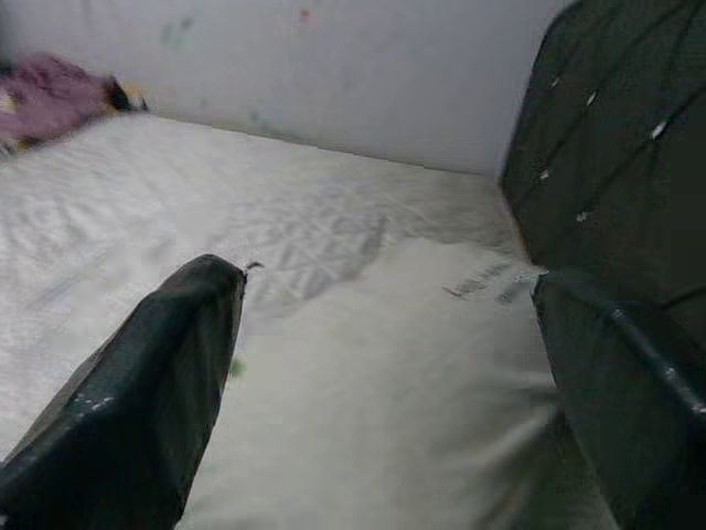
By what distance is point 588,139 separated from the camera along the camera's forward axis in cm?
80.9

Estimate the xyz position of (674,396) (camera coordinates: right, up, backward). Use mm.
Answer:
(43, -18, -61)

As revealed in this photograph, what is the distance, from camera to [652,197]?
0.576 m

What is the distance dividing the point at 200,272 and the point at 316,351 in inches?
14.57

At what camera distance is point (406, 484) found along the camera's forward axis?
1.104ft

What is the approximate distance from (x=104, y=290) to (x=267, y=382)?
0.436 meters

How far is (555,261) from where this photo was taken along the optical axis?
33.37 inches

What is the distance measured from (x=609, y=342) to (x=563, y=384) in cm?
2.2

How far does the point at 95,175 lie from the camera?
42.67 inches

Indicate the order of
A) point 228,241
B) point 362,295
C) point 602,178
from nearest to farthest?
point 362,295
point 602,178
point 228,241

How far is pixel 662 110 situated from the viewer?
0.596 metres

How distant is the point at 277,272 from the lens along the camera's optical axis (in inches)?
32.76

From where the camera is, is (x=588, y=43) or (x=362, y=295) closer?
(x=362, y=295)

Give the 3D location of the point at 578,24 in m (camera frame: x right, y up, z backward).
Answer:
(0.490, 0.515, -0.991)

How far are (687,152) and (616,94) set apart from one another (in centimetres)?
26.0

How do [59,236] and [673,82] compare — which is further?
[59,236]

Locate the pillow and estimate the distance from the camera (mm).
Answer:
(385, 398), 392 mm

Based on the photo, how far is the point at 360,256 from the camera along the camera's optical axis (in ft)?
3.040
